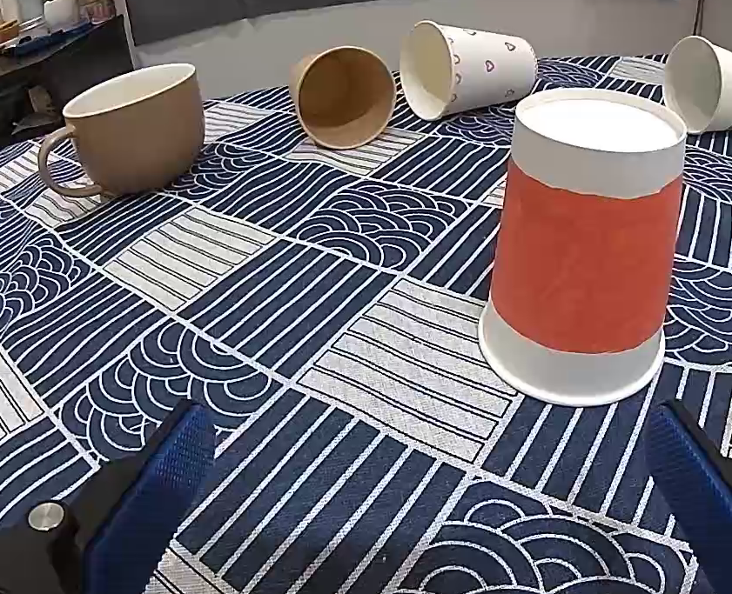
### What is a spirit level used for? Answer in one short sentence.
It is used to check whether a surface is perfectly horizontal or vertical.

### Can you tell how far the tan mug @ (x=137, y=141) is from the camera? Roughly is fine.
Measured from the camera, the tan mug @ (x=137, y=141) is 12 inches away.

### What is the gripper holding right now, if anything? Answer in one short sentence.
The gripper is not holding anything.

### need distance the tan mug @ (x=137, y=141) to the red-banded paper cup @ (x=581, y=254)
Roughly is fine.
In the real scene, the tan mug @ (x=137, y=141) and the red-banded paper cup @ (x=581, y=254) are separated by 11 inches, point to point.

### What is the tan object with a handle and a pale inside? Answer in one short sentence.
It is a mug.

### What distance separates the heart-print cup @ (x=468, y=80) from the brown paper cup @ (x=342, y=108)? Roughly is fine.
The estimated distance from the brown paper cup @ (x=342, y=108) to the heart-print cup @ (x=468, y=80) is 4 inches.

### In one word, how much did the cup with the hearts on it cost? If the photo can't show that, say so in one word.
Unknown

